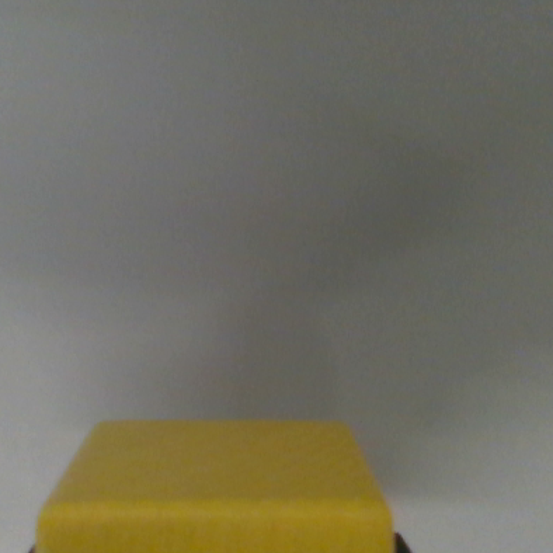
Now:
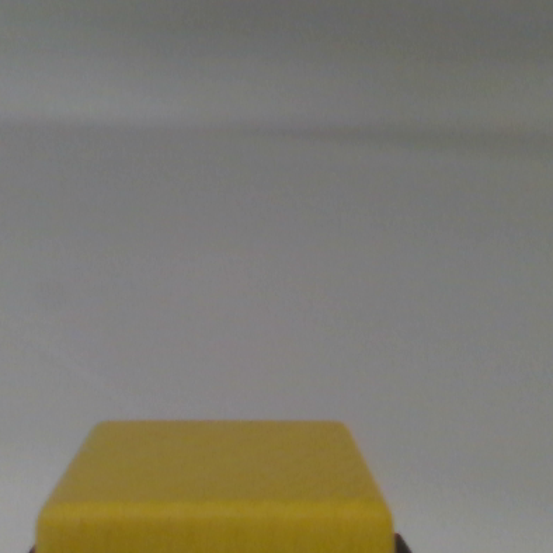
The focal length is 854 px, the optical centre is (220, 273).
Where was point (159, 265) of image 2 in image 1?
[78, 216]
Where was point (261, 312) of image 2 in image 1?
[273, 305]
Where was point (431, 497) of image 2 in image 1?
out of view
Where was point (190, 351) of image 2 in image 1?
[137, 379]
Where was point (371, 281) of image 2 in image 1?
[485, 247]
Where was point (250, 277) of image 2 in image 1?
[252, 238]
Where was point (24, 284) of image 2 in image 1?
out of view
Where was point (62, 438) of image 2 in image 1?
out of view
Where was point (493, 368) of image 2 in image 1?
out of view
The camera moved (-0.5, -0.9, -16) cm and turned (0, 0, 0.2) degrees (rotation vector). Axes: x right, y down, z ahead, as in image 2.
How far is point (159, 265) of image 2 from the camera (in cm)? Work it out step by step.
In image 1: (78, 216)
Lens distortion: small
With the camera's turn undone = (78, 216) rotated by (0, 0, -0.2) degrees = (78, 216)
Parallax in x = 78 - 159 = -81 px
Pixels from centre = 78 - 220 = -142 px
Depth = (focal length * move right - pixels from centre * move ahead) / parallax = (854 * (-0.5) - (-142) * (-16)) / (-81) = (-427 - 2272) / (-81) = -2699 / (-81) = 33.3 cm
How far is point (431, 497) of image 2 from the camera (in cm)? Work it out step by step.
In image 1: out of view, so can't triangulate
Depth by eye ~ 34.3 cm
